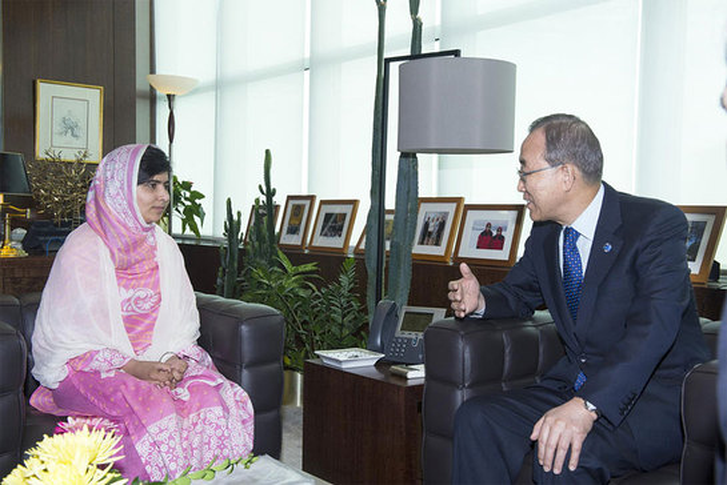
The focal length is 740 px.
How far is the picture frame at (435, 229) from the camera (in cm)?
373.2
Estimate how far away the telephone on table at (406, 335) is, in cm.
276.8
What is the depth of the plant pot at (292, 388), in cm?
375.4
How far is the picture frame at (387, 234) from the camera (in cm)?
410.5
